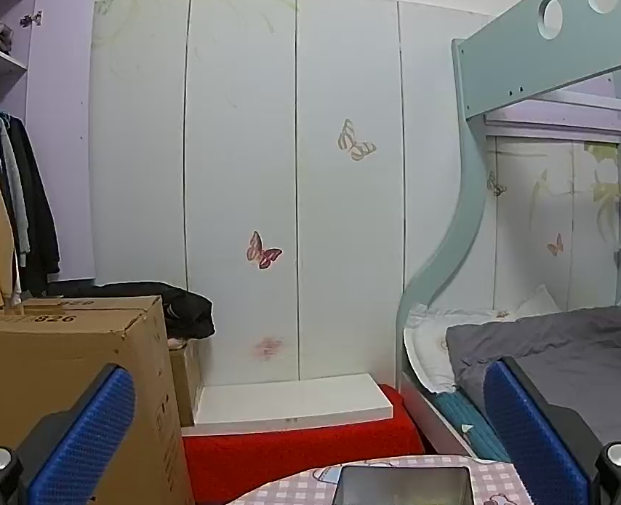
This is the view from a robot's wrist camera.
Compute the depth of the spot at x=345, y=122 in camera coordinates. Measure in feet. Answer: Its depth is about 5.1 ft.
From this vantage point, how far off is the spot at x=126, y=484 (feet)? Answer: The camera is 2.9 ft from the spot at x=126, y=484.
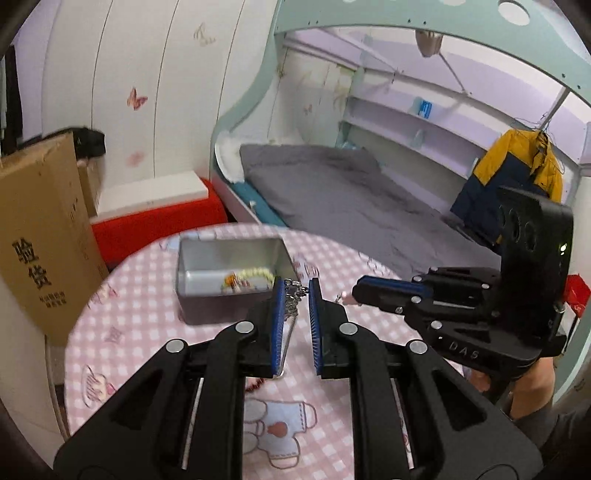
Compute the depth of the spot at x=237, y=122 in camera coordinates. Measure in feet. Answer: Its depth is about 4.3 ft.
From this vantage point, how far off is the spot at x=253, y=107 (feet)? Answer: The camera is 4.3 ft from the spot at x=253, y=107.
